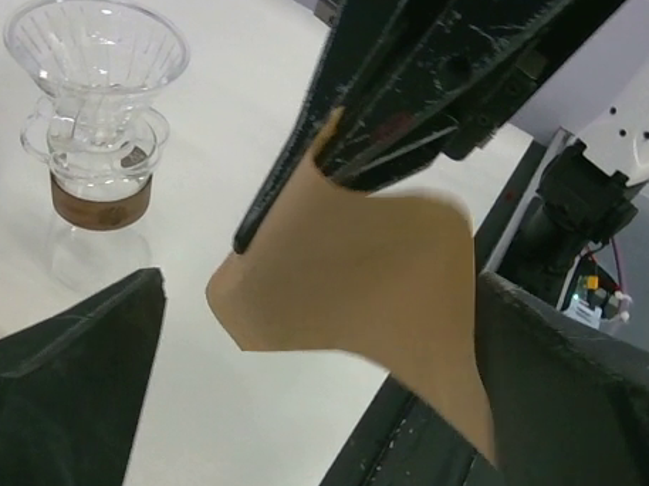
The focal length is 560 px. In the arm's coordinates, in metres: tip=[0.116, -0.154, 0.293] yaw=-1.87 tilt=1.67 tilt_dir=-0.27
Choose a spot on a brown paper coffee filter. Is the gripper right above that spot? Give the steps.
Brown paper coffee filter: pixel (345, 270)
Spot straight below the gripper: (303, 311)
Offset right in the image: about 0.009 m
Offset up in the image: about 0.005 m
Image right, in the arm's axes = (cos(yaw), sin(yaw)) = (cos(-1.87), sin(-1.87)) = (-0.295, -0.956)
Image up, in the arm's axes = (-sin(yaw), cos(yaw)) = (0.956, -0.295)
Move = offset right * image right + offset up * image up = 0.009 * (-0.295, -0.956) + 0.005 * (0.956, -0.295) = (0.002, -0.010) m
New position = tip + move = (0.116, -0.154) + (0.002, -0.010) = (0.118, -0.164) m
Length of the move = sqrt(0.002^2 + (-0.010)^2) = 0.010 m
Lined up (within 0.02 m)? 0.010 < 0.02, so yes
